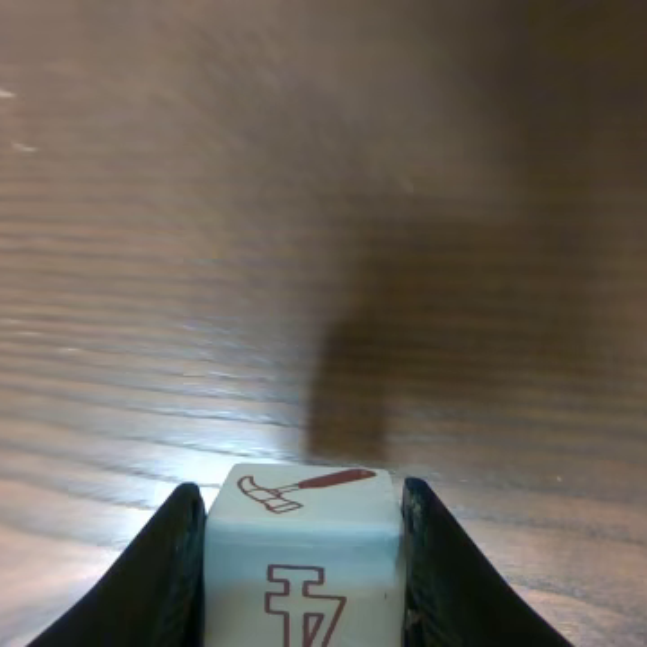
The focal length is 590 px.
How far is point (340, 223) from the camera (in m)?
0.15
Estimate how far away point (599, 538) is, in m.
0.14
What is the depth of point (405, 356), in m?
0.15
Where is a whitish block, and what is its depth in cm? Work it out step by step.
Location: (304, 572)
Endpoints: (205, 555), (401, 555)
Span in pixels = 401 - 205 = 196 px
True span ≈ 2.7 cm
Distance from the camera = focal length × true span / span in pixels = 590 × 2.7 / 196 = 8.1 cm
